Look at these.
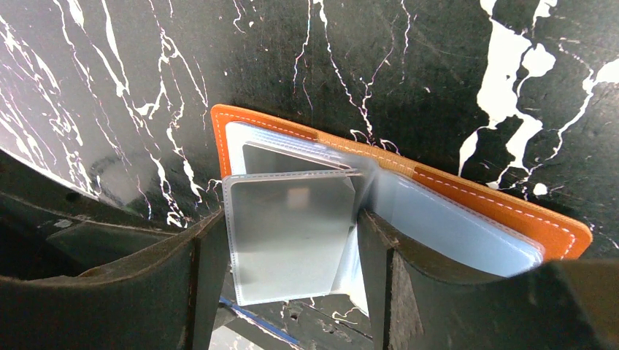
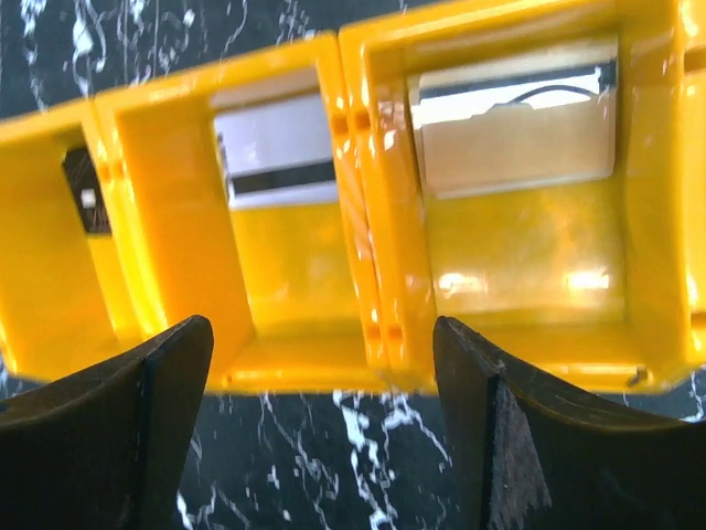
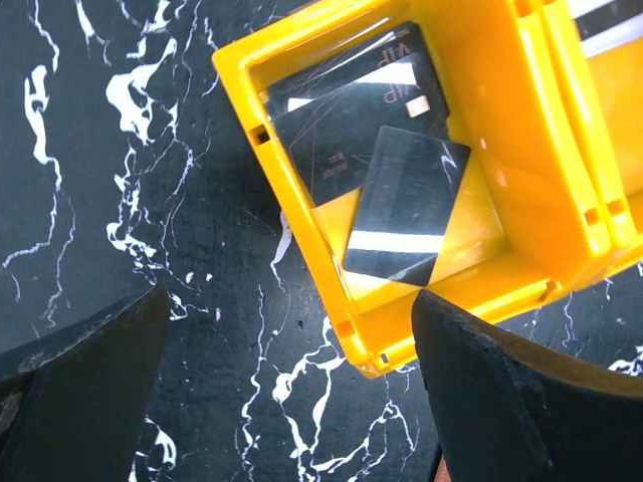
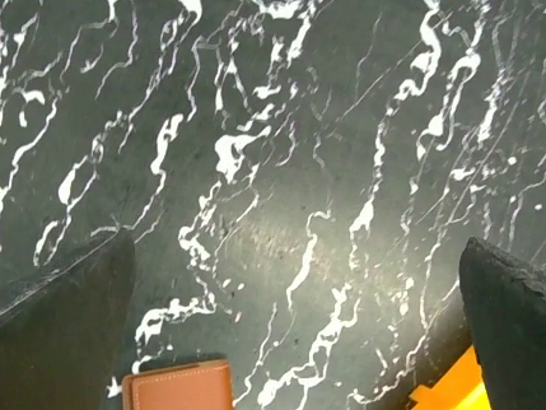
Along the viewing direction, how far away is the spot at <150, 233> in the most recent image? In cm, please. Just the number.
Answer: 44.3
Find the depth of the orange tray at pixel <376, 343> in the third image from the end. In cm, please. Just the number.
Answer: 21.0
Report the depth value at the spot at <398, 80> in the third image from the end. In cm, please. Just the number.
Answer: 22.0
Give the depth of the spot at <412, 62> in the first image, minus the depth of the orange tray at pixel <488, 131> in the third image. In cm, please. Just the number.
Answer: -12.0
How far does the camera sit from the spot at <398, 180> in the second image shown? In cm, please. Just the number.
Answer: 21.4
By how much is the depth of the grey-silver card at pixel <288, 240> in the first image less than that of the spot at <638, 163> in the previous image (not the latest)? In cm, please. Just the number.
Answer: 11.7
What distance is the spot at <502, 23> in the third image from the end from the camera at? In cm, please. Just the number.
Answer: 17.3
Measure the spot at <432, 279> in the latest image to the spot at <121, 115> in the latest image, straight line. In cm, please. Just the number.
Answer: 29.5
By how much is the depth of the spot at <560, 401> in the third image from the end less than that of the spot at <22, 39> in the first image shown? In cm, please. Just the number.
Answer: 14.9
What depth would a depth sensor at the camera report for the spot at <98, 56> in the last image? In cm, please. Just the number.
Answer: 45.5
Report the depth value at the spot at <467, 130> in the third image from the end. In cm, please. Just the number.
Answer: 23.8
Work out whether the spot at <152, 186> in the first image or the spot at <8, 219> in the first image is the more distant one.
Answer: spot at <152, 186> in the first image
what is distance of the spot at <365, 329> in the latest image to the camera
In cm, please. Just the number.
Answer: 45.8
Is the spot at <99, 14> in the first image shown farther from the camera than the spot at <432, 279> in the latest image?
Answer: no
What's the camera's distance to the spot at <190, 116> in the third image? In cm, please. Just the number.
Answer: 23.9
